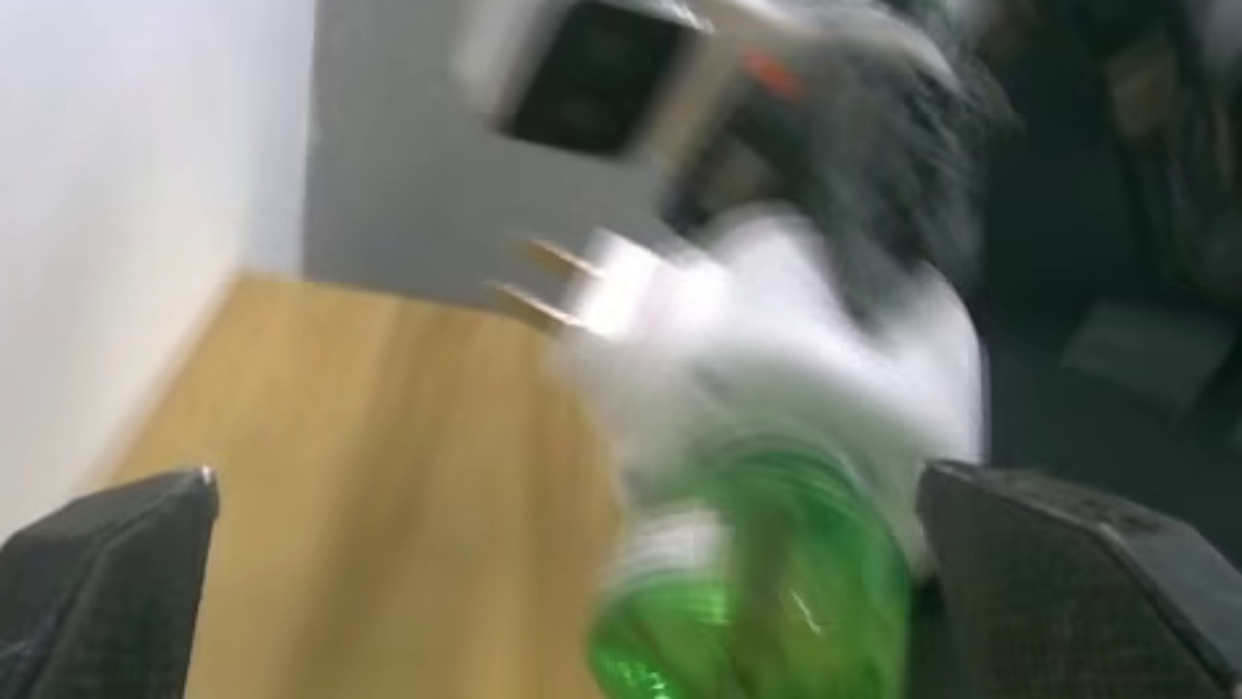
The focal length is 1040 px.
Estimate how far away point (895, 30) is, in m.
0.24
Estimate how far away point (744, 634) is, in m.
0.14
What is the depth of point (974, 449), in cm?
14.5
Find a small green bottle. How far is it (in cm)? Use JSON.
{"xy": [750, 639], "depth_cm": 13.7}
